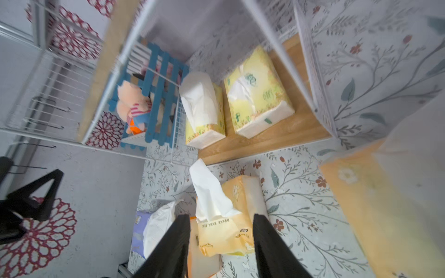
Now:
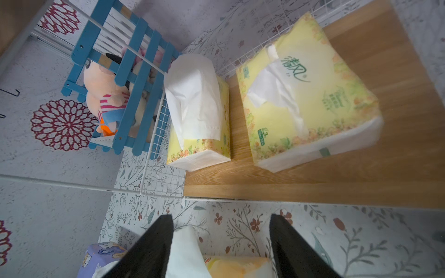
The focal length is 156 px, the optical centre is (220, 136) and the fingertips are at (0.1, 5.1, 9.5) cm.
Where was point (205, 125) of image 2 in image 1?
[207, 115]
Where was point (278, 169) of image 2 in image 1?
[251, 135]
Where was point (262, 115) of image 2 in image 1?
[236, 106]
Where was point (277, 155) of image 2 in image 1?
[244, 125]
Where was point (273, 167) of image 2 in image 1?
[247, 134]
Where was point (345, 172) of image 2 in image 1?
[282, 131]
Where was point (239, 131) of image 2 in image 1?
[229, 118]
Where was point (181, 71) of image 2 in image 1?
[190, 84]
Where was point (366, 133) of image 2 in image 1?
[282, 109]
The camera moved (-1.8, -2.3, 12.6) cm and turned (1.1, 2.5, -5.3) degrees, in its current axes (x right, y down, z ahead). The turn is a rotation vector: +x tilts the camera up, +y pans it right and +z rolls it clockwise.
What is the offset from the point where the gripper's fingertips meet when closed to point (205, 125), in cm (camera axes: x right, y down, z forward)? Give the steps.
Same point in image 1: (207, 115)
Lens distortion: small
Without the rotation = (207, 115) rotated by (-1.1, -2.5, 5.3) degrees = (202, 117)
Disparity in y = 117 - 125 = -8 px, too small to triangulate
Depth by eye ≈ 19.3 cm
Right of the camera = (x - centre x) × depth / focal length = (205 - 220) × 19.3 / 156 = -1.9 cm
Down from the camera = (y - centre y) × depth / focal length = (125 - 136) × 19.3 / 156 = -1.4 cm
Offset = (right, down, depth) - fingertips = (-1.9, -1.4, 19.3) - (0.1, 5.1, 9.5) = (-2.0, -6.5, 9.8) cm
Between the fingers? no
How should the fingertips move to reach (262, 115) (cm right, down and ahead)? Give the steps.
Same point in image 1: (236, 106)
Lens distortion: small
Without the rotation = (236, 106) rotated by (-1.1, -2.5, 5.3) degrees = (232, 110)
Disparity in x = 232 - 262 = -30 px
Pixels from centre = 232 - 220 = 12 px
Depth = (focal length × move right - pixels from centre × move ahead) / disparity = (156 × (-1.8) - 12 × 12.6) / (-30) = (-280.8 - 151.2) / (-30) = -432 / (-30) = 14.4 cm
Right of the camera = (x - centre x) × depth / focal length = (262 - 220) × 14.4 / 156 = 3.9 cm
Down from the camera = (y - centre y) × depth / focal length = (115 - 136) × 14.4 / 156 = -1.9 cm
Offset = (right, down, depth) - fingertips = (3.9, -1.9, 14.4) - (0.1, 5.1, 9.5) = (3.8, -7.0, 4.9) cm
Between the fingers? no
